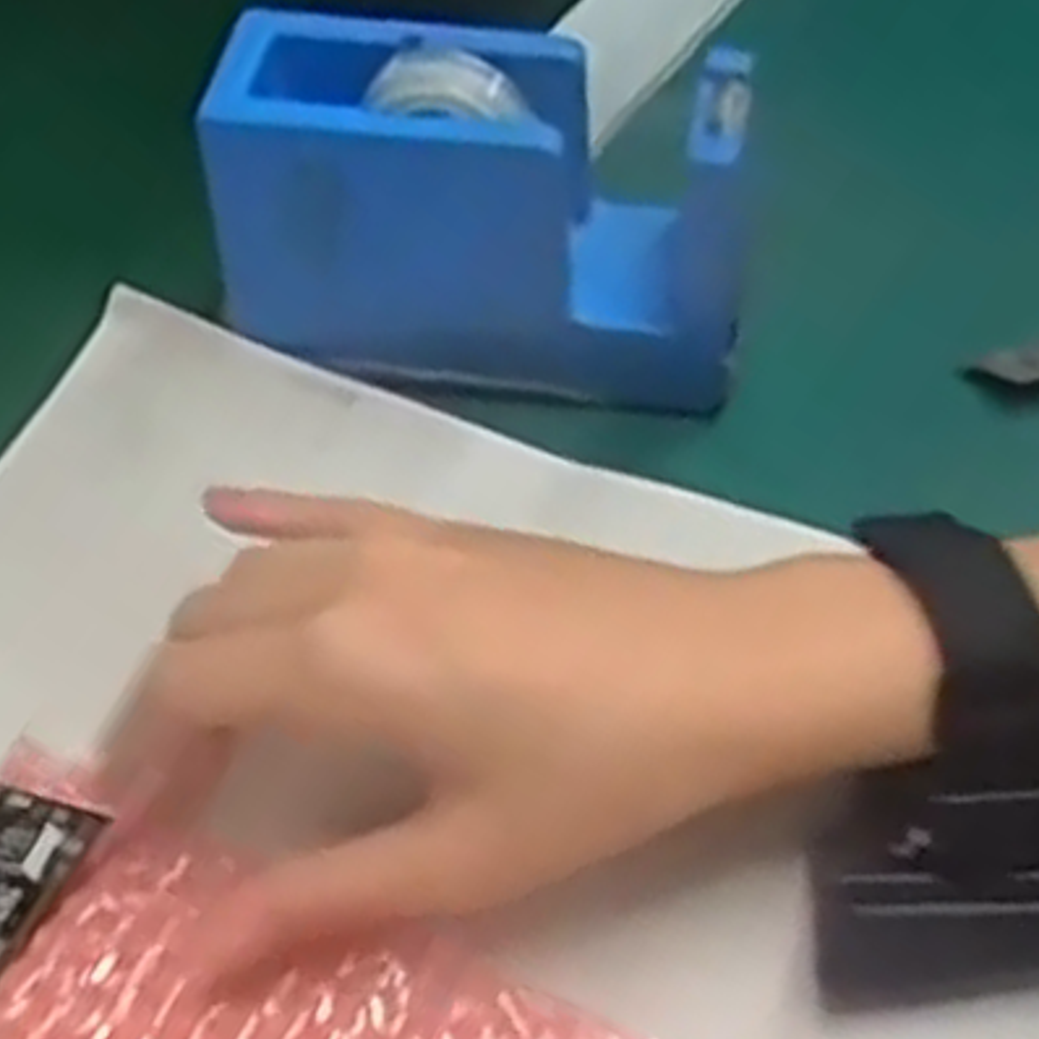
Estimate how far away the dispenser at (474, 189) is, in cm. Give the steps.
Opposite edges: (203, 179), (748, 231)
True size ≈ 13.8 cm
Size in pixels = √((748 - 203)² + (231 - 179)²) = 547 px
Focal length ≈ 1820 px
Distance = focal length · true size / size in pixels = 1820 · 13.8 / 547 = 45.9 cm
